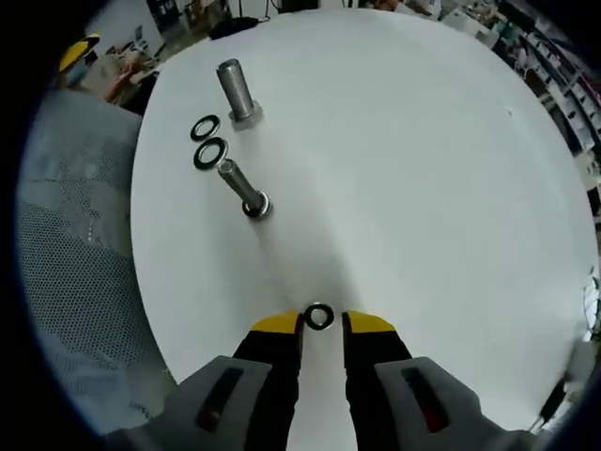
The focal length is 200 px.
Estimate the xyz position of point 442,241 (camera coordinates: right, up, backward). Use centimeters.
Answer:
(10.6, -1.3, -13.9)

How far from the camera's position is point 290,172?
0.15 meters

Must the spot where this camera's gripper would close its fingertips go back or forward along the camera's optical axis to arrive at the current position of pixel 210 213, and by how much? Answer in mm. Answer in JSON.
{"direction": "forward", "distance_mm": 19}

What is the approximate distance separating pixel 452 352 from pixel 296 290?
0.489 ft

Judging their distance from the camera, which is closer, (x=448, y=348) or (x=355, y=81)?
(x=448, y=348)

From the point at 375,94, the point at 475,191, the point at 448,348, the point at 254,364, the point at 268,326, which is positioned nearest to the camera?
the point at 254,364

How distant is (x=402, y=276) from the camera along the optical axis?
13.3 cm

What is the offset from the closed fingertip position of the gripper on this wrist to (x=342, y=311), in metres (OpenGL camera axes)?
(0.009, -0.004, -0.001)

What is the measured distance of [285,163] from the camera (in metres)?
0.16

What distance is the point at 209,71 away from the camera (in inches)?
8.07

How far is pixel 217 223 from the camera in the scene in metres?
0.14

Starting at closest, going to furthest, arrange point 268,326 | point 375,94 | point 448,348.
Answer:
point 268,326, point 448,348, point 375,94

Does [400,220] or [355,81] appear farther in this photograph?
[355,81]

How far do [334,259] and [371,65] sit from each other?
257mm

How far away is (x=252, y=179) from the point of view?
15.3 centimetres

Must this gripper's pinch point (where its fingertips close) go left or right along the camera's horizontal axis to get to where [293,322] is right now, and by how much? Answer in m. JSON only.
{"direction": "left", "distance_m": 0.022}

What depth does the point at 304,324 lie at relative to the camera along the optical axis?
12.7 cm

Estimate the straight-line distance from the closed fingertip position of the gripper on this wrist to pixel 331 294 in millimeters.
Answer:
9

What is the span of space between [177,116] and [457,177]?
327 mm

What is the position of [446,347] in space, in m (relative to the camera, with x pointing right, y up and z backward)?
(0.112, -0.103, -0.117)

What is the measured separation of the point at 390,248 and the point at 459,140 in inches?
6.29

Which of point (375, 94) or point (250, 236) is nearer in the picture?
point (250, 236)

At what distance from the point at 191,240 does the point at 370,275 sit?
143mm

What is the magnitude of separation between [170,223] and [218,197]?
2.15 inches

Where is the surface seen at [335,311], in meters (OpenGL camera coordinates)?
(0.015, -0.059, -0.129)

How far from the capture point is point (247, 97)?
0.14m

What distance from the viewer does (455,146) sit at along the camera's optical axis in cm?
16.3
